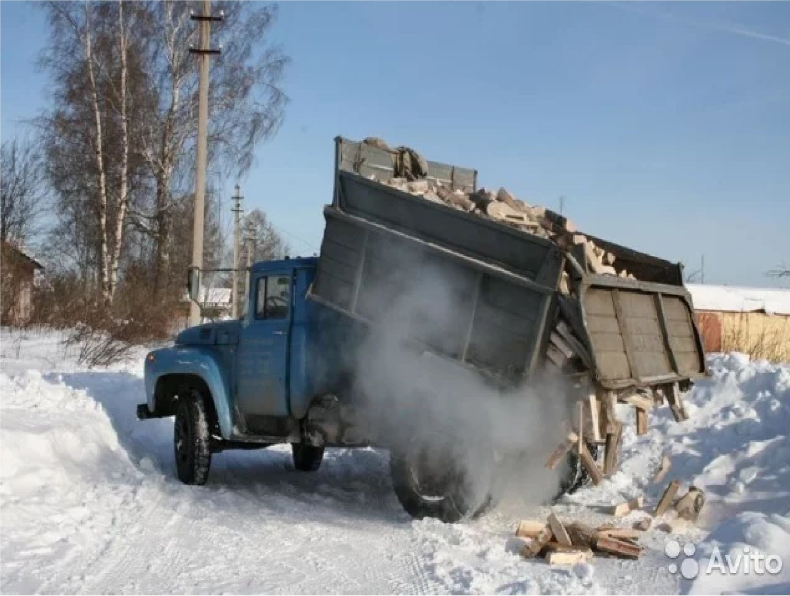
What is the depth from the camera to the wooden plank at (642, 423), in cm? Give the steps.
Edges: (641, 408), (641, 434)
Real size parallel to the image plane ≈ 21.6 cm
Size in the image = 434 - 408 = 26 px
Focal length ≈ 840 px
Distance from the camera = focal length × real size / size in the image = 840 × 21.6 / 26 = 697.8 cm
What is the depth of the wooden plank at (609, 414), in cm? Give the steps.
Edges: (604, 391), (610, 434)
Real size parallel to the image plane ≈ 32.5 cm
Size in the image = √((610 - 604)² + (434 - 391)²) = 43 px
Distance from the camera = focal length × real size / size in the image = 840 × 32.5 / 43 = 634.9 cm
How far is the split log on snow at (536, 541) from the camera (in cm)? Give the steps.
Edges: (549, 528), (527, 557)
Real size parallel to the image plane ≈ 25.7 cm
Size in the image = √((549 - 527)² + (557 - 528)²) = 36 px
Distance from the camera = focal length × real size / size in the image = 840 × 25.7 / 36 = 599.7 cm
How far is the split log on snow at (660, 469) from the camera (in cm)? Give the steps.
Edges: (668, 456), (655, 483)
Real size parallel to the image plane ≈ 29.4 cm
Size in the image = √((668 - 655)² + (483 - 456)²) = 30 px
Distance from the camera = focal length × real size / size in the image = 840 × 29.4 / 30 = 823.2 cm
